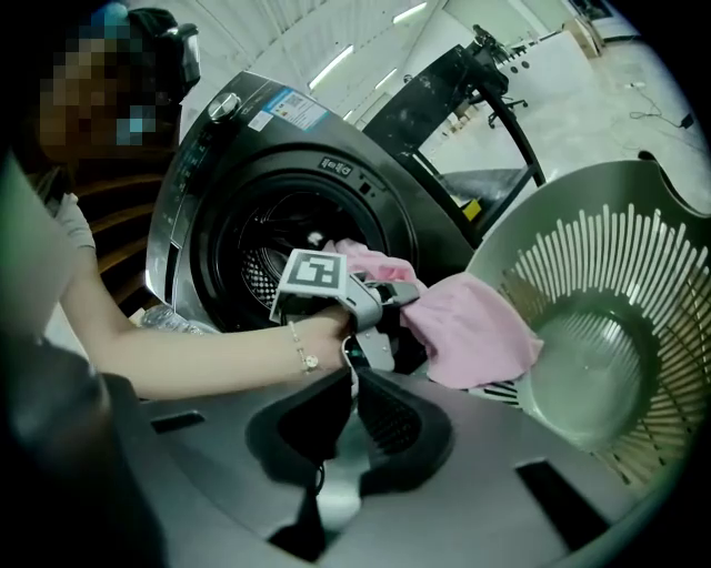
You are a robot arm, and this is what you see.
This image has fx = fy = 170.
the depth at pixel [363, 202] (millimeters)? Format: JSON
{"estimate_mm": 296}
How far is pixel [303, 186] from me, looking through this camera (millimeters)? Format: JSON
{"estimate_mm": 271}
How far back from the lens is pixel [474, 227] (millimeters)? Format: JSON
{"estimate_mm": 527}
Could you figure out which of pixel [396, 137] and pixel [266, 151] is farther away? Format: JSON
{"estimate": "pixel [396, 137]"}
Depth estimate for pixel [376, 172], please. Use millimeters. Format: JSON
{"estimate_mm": 273}
